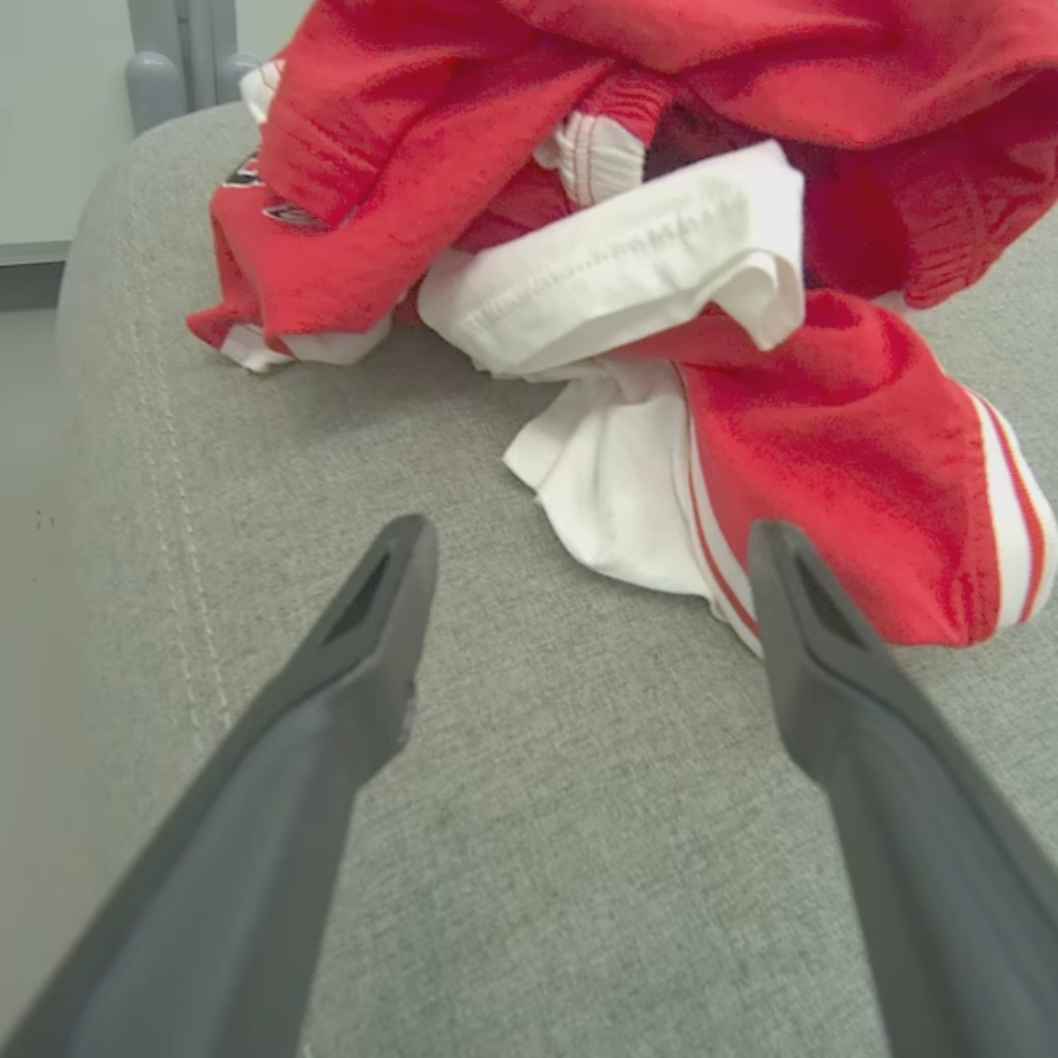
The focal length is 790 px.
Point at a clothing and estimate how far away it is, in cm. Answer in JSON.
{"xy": [819, 50], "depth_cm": 16.7}
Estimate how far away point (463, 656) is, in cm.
17.8
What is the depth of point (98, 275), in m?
0.30
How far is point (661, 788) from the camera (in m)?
0.16
